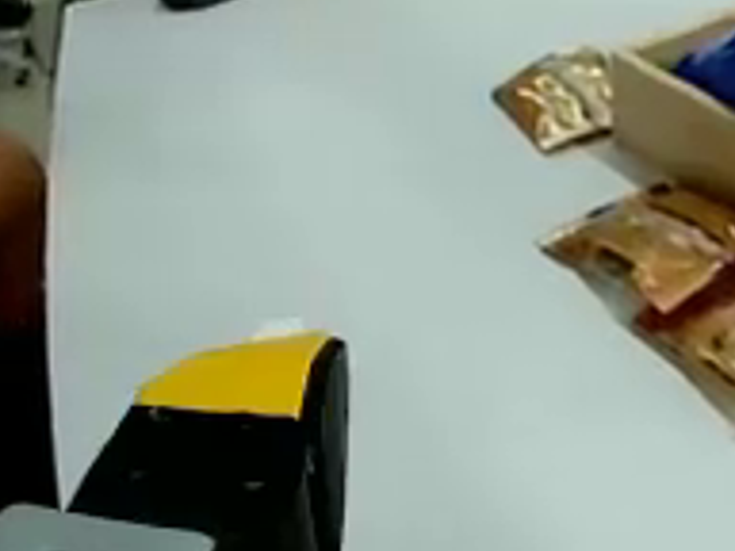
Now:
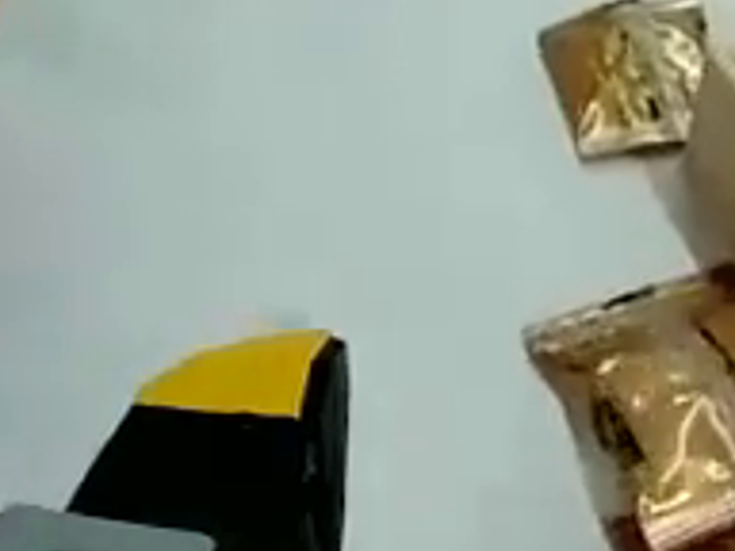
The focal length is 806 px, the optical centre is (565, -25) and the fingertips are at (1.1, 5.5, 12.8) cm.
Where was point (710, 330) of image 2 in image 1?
[661, 205]
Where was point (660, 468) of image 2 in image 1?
[646, 268]
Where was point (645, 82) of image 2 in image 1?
[575, 99]
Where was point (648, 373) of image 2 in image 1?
[625, 231]
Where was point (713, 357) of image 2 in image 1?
[667, 217]
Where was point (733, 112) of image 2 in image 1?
[638, 80]
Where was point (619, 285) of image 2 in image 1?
[590, 207]
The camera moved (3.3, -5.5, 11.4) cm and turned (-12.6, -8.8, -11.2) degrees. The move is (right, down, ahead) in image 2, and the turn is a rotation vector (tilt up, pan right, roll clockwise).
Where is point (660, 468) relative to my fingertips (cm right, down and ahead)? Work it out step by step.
Same point in image 1: (646, 268)
Lens distortion: too large to triangulate
Estimated depth ≈ 14.5 cm
Right of the camera ≈ 2.0 cm
Down from the camera ≈ 10.3 cm
From the fingertips = (right, down, depth) − fingertips = (2.0, 10.3, 14.5) − (1.1, 5.5, 12.8) = (0.9, 4.8, 1.7) cm
Between the fingers? no
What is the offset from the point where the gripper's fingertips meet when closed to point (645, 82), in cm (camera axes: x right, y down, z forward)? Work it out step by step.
Same point in image 1: (575, 99)
Lens distortion: small
With the camera's turn undone = (575, 99) rotated by (12.6, 8.8, 11.2) degrees = (692, -66)
Disparity in y = -66 − 82 = -148 px
Pixels from centre = -66 − (-25) = -41 px
Depth = (focal length × move down − pixels from centre × move ahead) / disparity = (806 × (-5.5) − (-41) × 11.4) / (-148) = (-4433 − (-467.4)) / (-148) = -3965.6 / (-148) = 26.8 cm
Right of the camera = (x − centre x) × depth / focal length = (645 − 565) × 26.8 / 806 = 2.7 cm
Down from the camera = (y − centre y) × depth / focal length = (82 − (-25)) × 26.8 / 806 = 3.6 cm
From the fingertips = (right, down, depth) − fingertips = (2.7, 3.6, 26.8) − (1.1, 5.5, 12.8) = (1.6, -1.9, 14.0) cm
Between the fingers? no
